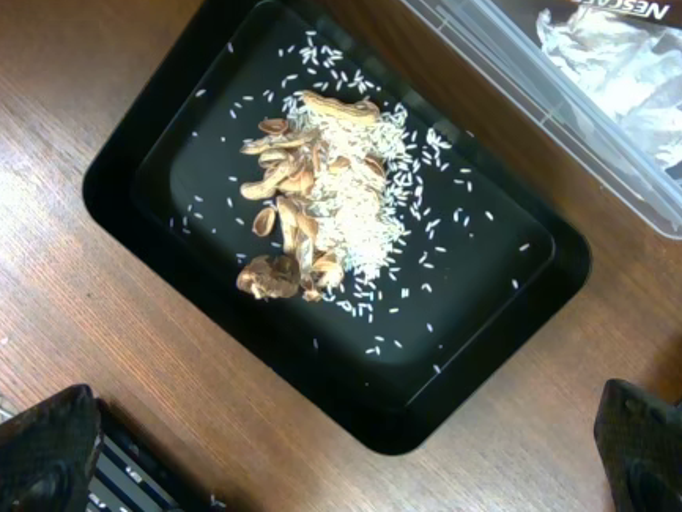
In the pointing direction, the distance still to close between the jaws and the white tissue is 225 mm.
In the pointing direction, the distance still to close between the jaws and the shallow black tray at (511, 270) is 218 mm.
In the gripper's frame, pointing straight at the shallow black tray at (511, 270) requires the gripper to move down.
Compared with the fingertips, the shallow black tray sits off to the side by 104 mm to the right.
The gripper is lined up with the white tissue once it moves 184 mm to the right and 22 mm up.
